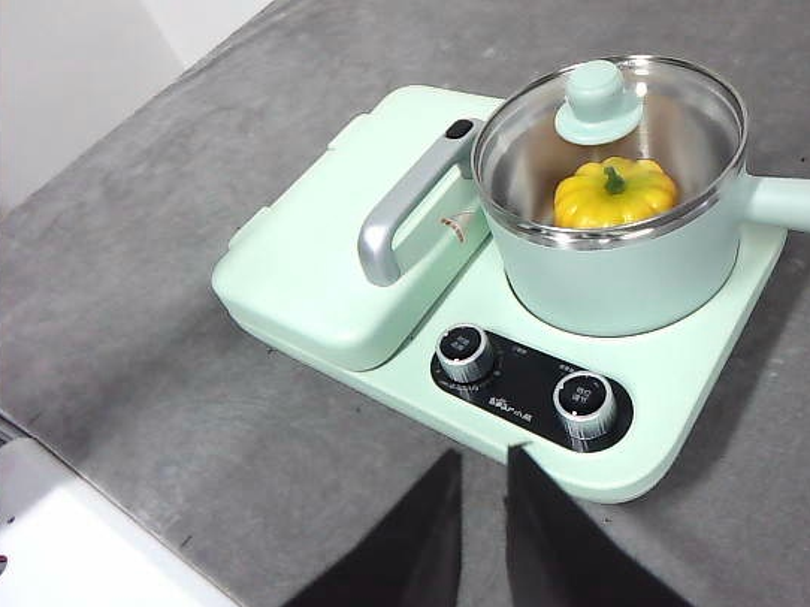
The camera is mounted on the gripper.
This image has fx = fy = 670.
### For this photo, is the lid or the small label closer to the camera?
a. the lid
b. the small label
a.

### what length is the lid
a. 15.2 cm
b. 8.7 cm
a.

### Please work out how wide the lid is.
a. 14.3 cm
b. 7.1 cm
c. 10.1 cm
c.

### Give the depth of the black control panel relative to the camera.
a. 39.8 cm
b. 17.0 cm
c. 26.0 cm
a.

